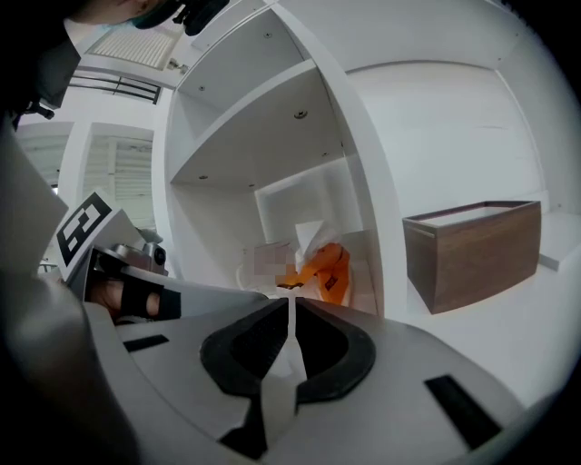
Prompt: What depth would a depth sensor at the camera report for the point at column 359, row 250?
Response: 0.280 m

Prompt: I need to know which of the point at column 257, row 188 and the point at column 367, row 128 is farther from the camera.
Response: The point at column 257, row 188

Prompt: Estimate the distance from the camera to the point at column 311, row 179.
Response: 0.324 m

